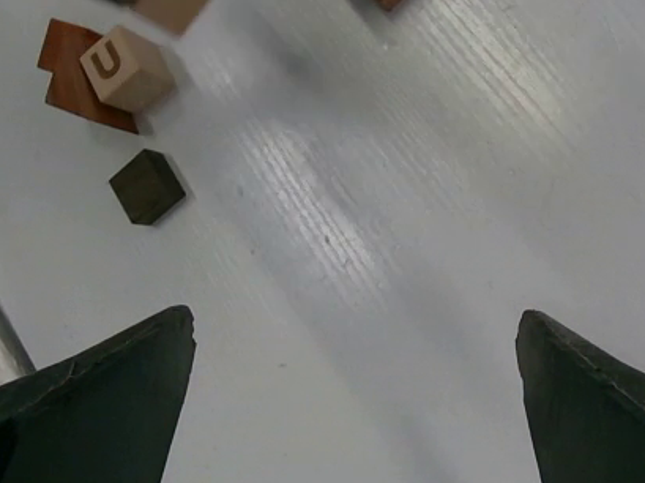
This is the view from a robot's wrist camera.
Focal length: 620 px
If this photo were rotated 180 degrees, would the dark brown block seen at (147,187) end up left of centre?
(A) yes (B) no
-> (B) no
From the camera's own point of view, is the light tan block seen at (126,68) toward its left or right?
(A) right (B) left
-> (B) left
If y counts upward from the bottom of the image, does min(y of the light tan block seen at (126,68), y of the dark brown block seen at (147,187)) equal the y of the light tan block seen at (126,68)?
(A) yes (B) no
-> (B) no
